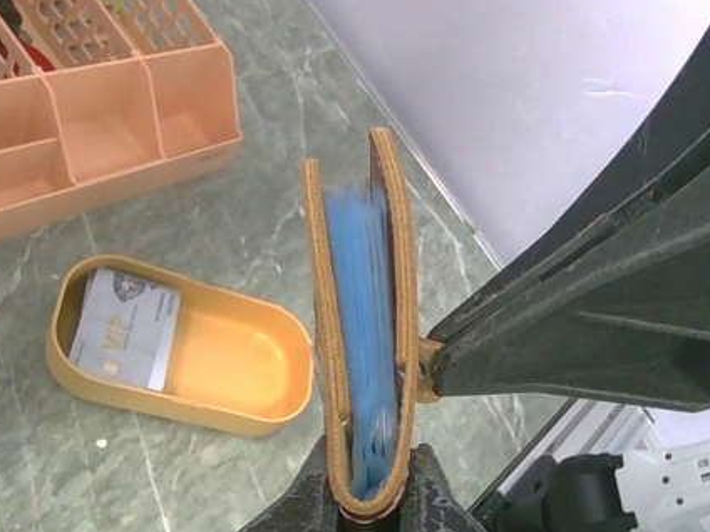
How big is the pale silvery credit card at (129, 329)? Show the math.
Physical size ~ 6.4 cm
Edge pixels: (80, 317), (173, 340)
Apparent size = sqrt((173 - 80)**2 + (340 - 317)**2) = 96 px
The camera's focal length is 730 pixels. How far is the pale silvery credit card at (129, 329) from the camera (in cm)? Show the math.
Depth = focal length * physical size / apparent size = 730 * 6.4 / 96 = 48.7 cm
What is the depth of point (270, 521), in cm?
9.6
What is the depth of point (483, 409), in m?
0.729
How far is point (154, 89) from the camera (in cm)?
58.2
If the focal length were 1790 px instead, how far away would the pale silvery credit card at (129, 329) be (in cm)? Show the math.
Depth = focal length * physical size / apparent size = 1790 * 6.4 / 96 = 119.3 cm
